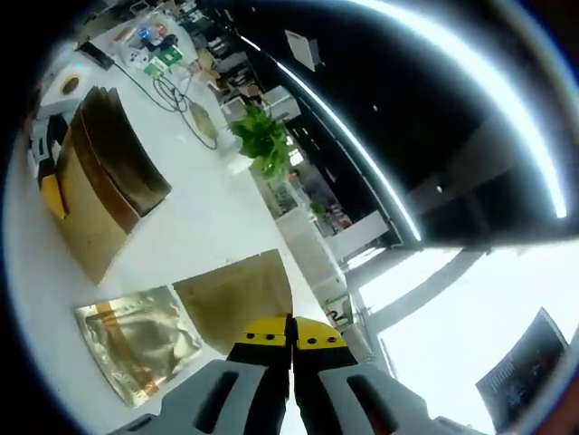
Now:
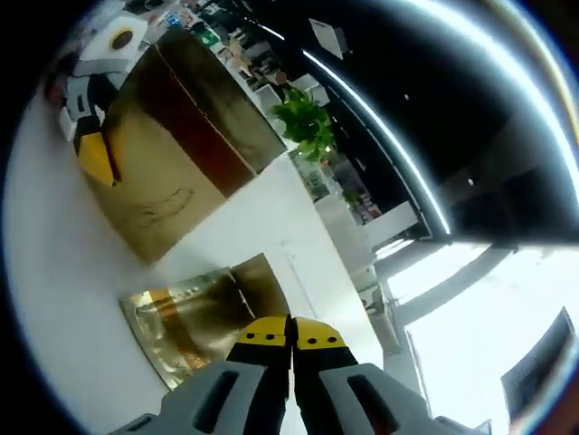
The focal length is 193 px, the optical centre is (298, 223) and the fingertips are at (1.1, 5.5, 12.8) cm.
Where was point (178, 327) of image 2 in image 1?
[119, 337]
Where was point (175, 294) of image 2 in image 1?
[116, 308]
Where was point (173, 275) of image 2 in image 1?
[115, 291]
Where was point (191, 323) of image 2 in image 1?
[130, 335]
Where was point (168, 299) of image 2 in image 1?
[111, 312]
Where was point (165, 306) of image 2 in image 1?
[108, 318]
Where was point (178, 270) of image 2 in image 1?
[120, 286]
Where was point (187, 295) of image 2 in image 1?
[126, 310]
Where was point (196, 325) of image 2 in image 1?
[134, 337]
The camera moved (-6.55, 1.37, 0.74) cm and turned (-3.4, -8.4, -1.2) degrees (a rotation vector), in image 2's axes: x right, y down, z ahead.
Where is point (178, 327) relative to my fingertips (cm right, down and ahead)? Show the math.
In image 1: (119, 337)
Lens distortion: too large to triangulate
Estimated depth ≈ 13.3 cm
Right of the camera ≈ -11.1 cm
Down from the camera ≈ 9.6 cm
From the fingertips = (right, down, depth) - fingertips = (-11.1, 9.6, 13.3) - (1.1, 5.5, 12.8) = (-12.2, 4.1, 0.5) cm
Would closing now pinch that exact spot? no
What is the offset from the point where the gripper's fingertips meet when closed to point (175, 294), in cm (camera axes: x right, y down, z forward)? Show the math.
In image 1: (116, 308)
Lens distortion: too large to triangulate
Estimated depth ≈ 15.3 cm
Right of the camera ≈ -12.2 cm
Down from the camera ≈ 7.0 cm
From the fingertips = (right, down, depth) - fingertips = (-12.2, 7.0, 15.3) - (1.1, 5.5, 12.8) = (-13.3, 1.5, 2.5) cm
Would closing now pinch that exact spot? no
